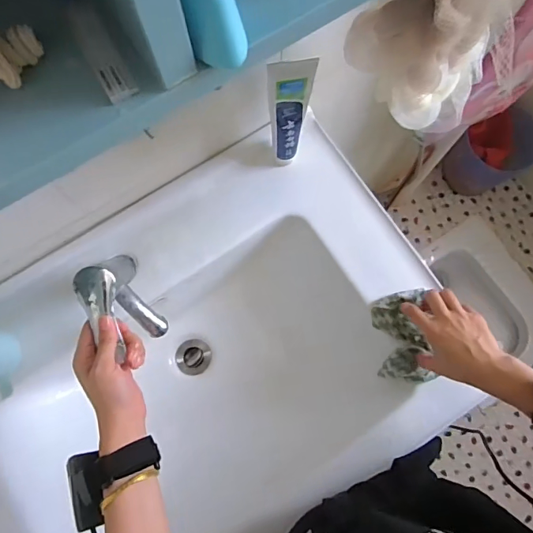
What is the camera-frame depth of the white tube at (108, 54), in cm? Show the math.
Edge pixels: (72, 4), (126, 100)
True size across the view ≈ 5.2 cm
Apparent size = sqrt((126 - 72)^2 + (100 - 4)^2) = 110 px
Focal length ≈ 440 px
Depth = focal length * true size / apparent size = 440 * 5.2 / 110 = 20.8 cm
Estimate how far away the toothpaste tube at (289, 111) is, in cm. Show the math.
Edge pixels: (286, 61), (289, 163)
True size across the view ≈ 12.7 cm
Apparent size = sqrt((289 - 286)^2 + (163 - 61)^2) = 102 px
Depth = focal length * true size / apparent size = 440 * 12.7 / 102 = 54.8 cm
